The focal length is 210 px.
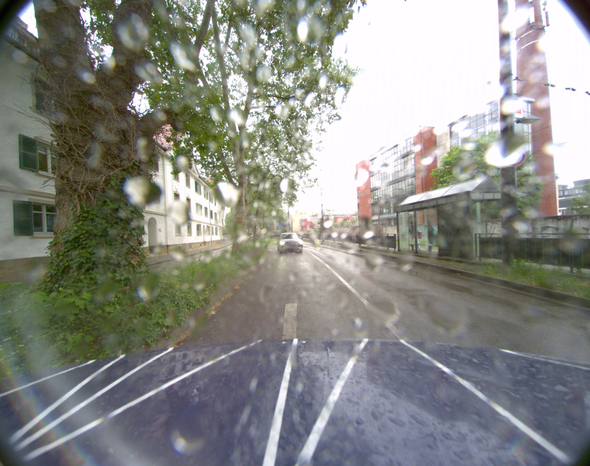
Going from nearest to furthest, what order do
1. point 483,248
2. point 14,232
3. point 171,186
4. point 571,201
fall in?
point 483,248 → point 14,232 → point 171,186 → point 571,201

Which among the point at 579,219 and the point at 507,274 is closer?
the point at 507,274

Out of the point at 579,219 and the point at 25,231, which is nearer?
the point at 25,231

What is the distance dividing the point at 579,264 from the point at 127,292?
31.8ft

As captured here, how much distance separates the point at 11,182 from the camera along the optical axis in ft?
28.8

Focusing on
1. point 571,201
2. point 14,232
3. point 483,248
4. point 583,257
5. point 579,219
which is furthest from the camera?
point 571,201

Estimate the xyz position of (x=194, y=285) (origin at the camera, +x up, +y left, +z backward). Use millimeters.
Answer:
(-1382, 2835, -5758)

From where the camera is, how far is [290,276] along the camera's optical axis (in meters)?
7.83

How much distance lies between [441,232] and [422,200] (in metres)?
2.27

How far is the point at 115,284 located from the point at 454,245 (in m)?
10.5

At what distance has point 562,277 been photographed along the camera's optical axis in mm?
5244

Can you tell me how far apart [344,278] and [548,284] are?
4764 millimetres

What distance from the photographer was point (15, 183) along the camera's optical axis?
350 inches

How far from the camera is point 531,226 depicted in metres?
13.0

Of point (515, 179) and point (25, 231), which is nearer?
point (25, 231)

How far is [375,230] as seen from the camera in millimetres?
32230

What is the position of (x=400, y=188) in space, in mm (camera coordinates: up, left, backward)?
(8474, -18868, -37422)

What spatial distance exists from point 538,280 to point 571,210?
4719 centimetres

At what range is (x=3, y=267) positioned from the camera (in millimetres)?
8376

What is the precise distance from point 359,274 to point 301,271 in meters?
2.37

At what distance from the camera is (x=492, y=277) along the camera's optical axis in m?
6.02

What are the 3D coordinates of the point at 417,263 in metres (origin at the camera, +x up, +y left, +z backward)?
(-1.25, -5.32, -9.08)

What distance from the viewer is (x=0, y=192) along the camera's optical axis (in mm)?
8362
